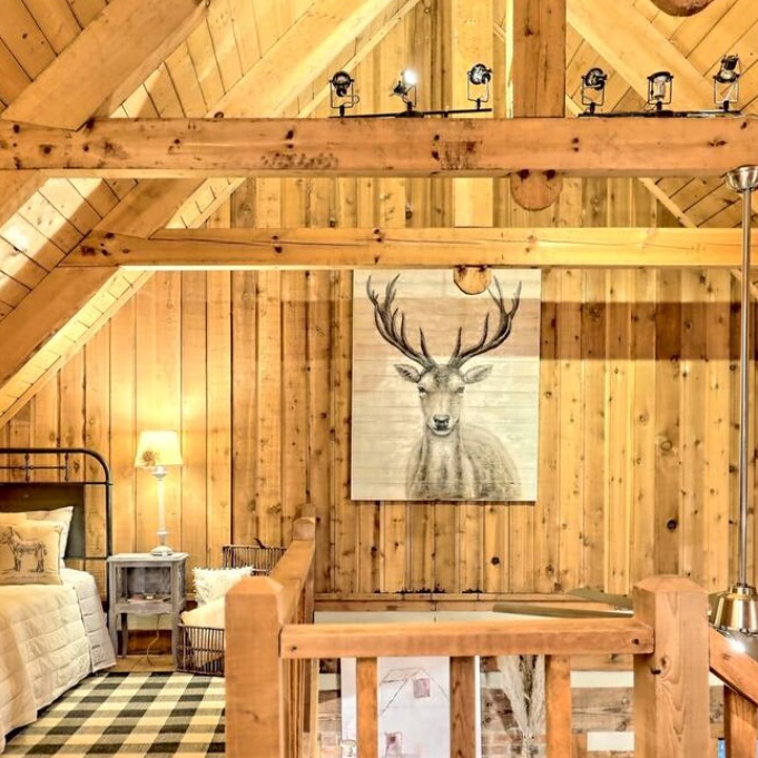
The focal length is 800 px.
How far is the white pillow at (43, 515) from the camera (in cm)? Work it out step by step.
Edge pixels: (20, 515), (73, 514)
True span ≈ 29.8 cm
Span in pixels = √((73 − 20)² + (515 − 514)²) = 53 px
Depth = focal length × true span / span in pixels = 800 × 29.8 / 53 = 449.8 cm
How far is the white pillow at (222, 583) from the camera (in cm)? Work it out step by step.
Edge pixels: (192, 577), (252, 574)
True span ≈ 34.5 cm
Span in pixels = √((252 − 192)² + (577 − 574)²) = 60 px
Depth = focal length × true span / span in pixels = 800 × 34.5 / 60 = 460.0 cm
